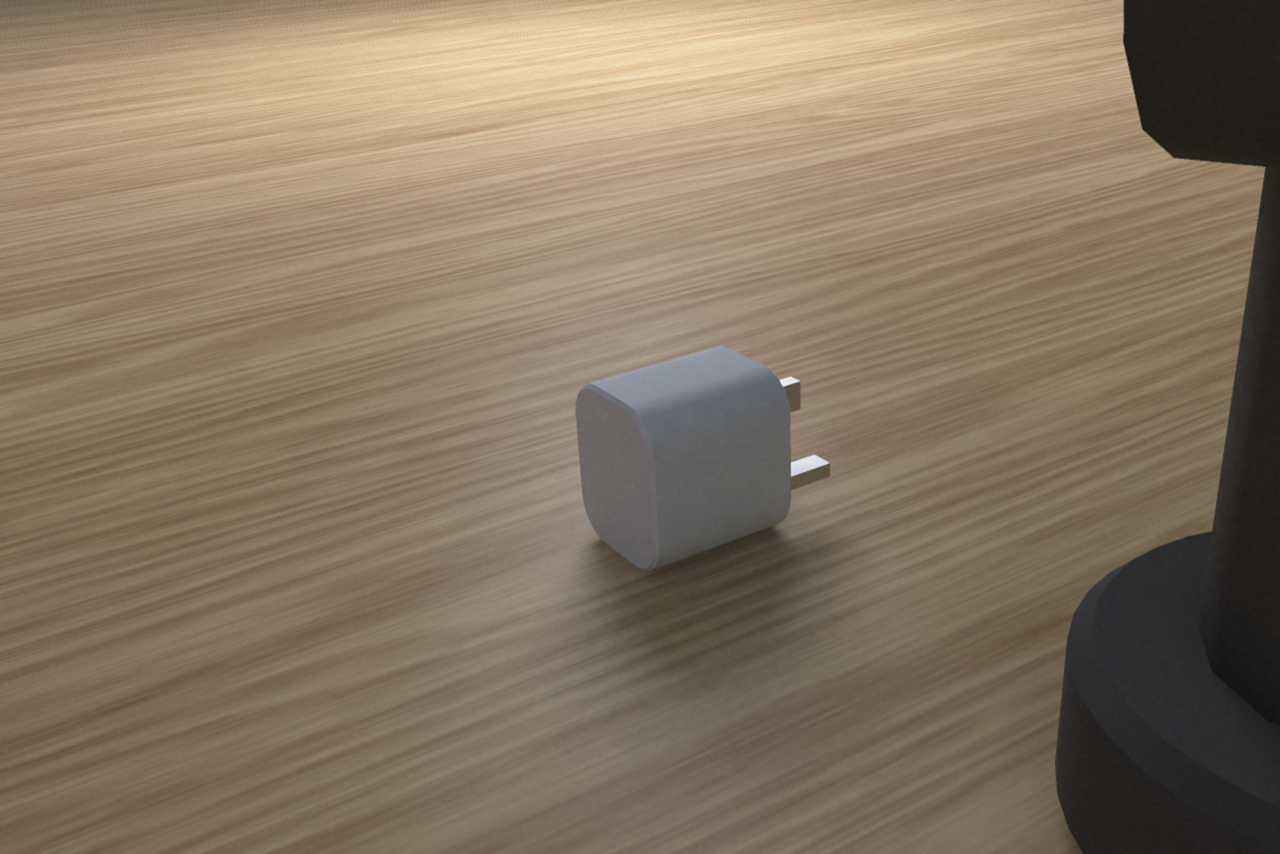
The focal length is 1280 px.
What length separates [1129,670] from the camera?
0.210 m

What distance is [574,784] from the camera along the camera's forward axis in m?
0.245

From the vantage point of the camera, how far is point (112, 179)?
76.0cm

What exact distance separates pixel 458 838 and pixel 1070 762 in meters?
0.109

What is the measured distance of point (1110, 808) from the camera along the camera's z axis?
20.4cm

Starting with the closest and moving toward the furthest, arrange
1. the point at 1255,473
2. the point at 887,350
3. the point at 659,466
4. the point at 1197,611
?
the point at 1255,473 → the point at 1197,611 → the point at 659,466 → the point at 887,350

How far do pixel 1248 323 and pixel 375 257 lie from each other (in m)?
0.444

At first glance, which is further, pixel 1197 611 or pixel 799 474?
pixel 799 474

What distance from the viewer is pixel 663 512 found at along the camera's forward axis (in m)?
0.302

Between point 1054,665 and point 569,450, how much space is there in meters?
0.161

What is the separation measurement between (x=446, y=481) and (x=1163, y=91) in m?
0.240

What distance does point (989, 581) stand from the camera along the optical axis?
30.2cm

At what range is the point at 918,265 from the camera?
525mm

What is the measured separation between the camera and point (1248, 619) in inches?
7.77

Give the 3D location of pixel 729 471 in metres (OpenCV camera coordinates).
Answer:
(0.022, 0.011, 0.309)

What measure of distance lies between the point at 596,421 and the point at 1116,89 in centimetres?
65.7

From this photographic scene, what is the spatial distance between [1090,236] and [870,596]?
0.310 m

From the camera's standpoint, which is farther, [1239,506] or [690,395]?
[690,395]

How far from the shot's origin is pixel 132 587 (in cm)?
32.2

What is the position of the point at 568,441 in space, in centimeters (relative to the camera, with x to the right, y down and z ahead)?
(-2.2, 0.4, 38.7)

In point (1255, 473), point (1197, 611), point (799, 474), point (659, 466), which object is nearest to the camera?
point (1255, 473)

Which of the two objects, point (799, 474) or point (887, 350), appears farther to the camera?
point (887, 350)

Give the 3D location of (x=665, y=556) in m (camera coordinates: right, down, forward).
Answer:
(0.006, 0.031, 0.307)
